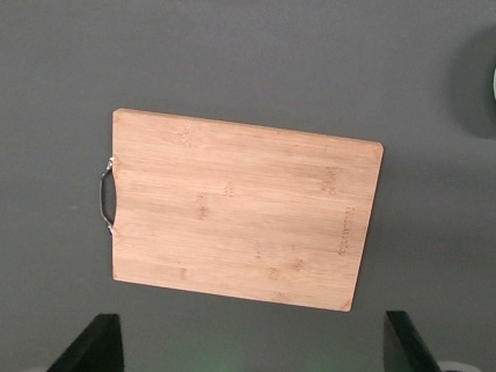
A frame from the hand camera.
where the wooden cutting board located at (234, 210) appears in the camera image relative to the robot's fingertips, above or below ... Above.
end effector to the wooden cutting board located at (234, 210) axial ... 16.2 in.
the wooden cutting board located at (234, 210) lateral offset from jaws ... Left 2.0 in.
